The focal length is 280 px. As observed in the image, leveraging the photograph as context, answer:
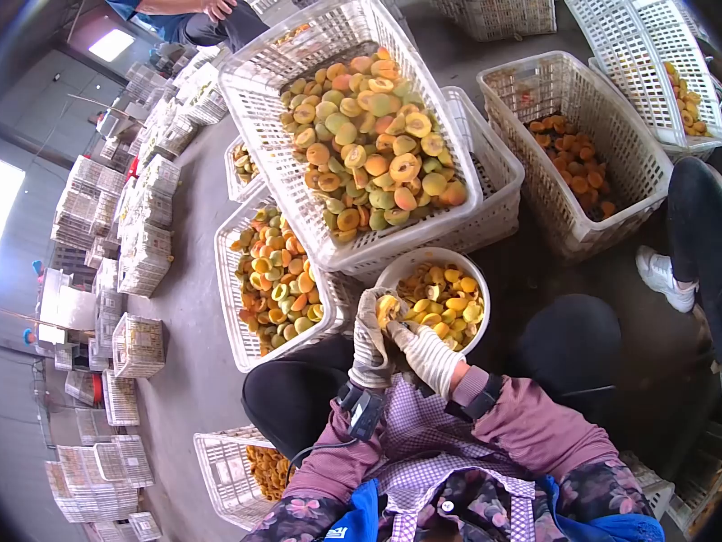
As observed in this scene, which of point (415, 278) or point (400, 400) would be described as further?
point (415, 278)

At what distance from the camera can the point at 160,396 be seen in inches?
55.04

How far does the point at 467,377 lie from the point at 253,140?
0.554 meters

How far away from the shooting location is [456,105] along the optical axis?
25.13 inches

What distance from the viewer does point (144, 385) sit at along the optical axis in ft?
5.151

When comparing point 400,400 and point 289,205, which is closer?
point 400,400

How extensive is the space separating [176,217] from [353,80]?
6.304 ft

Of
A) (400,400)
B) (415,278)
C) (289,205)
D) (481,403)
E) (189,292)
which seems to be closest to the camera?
(481,403)

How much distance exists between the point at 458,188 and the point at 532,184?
0.287m

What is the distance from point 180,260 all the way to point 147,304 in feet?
2.049

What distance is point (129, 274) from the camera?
5.124 ft

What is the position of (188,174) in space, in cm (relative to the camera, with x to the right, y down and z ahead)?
(-146.4, -82.5, 192.1)

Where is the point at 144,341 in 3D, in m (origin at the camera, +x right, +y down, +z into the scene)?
(-1.420, 0.448, 1.355)

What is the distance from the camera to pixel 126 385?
5.140ft

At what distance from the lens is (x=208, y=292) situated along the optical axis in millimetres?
1300

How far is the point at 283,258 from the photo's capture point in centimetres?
75.9

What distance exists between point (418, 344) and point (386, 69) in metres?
0.568

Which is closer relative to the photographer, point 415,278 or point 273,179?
point 273,179

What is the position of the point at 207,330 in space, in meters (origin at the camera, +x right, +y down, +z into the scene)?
(-0.782, 0.298, 1.231)

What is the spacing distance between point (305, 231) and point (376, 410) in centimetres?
37.0

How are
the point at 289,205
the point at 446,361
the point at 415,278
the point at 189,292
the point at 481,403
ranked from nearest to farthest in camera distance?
the point at 481,403, the point at 446,361, the point at 289,205, the point at 415,278, the point at 189,292

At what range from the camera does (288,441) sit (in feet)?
1.265

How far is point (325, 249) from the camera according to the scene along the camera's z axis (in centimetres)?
59.8
